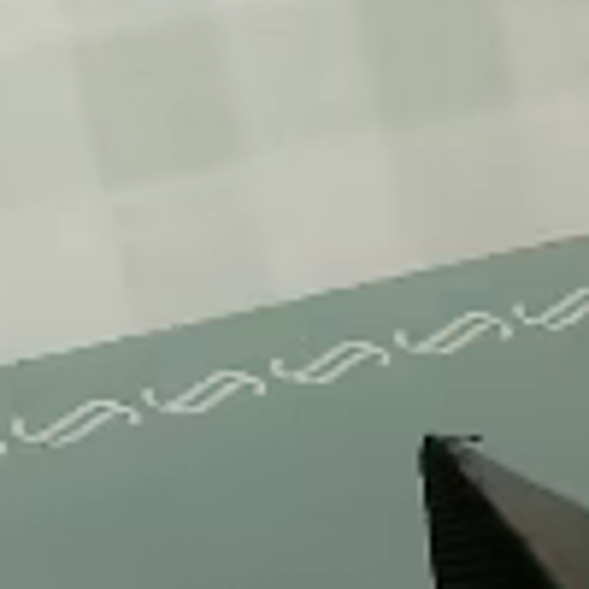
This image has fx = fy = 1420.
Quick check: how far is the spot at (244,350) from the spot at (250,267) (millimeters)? 22 millimeters
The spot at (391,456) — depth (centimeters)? 38.7 centimeters
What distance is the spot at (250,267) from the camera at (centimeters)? 38.0 centimeters
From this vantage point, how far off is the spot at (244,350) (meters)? 0.379 meters
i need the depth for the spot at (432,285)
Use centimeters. 39.3 centimeters
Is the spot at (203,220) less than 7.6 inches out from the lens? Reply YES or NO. NO
